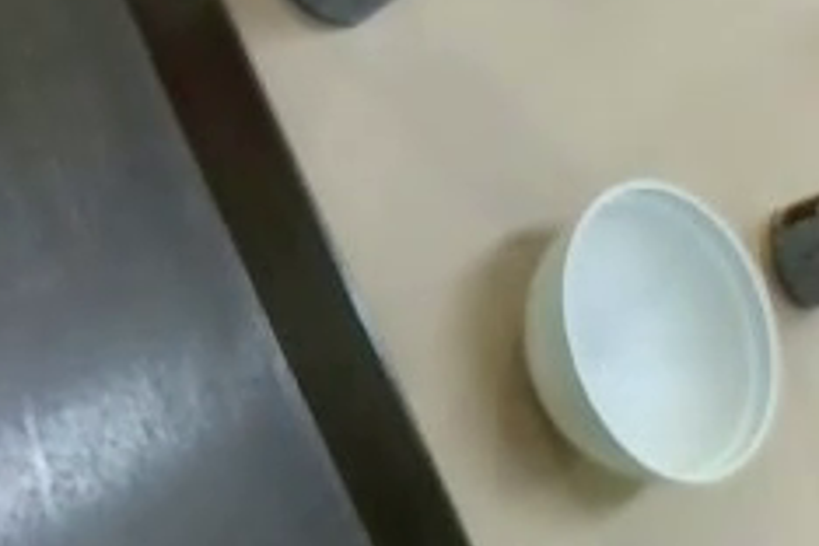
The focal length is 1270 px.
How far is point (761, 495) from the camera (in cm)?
53.6
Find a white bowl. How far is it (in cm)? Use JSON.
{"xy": [656, 351], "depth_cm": 50.3}
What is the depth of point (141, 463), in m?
0.36
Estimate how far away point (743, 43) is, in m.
0.61
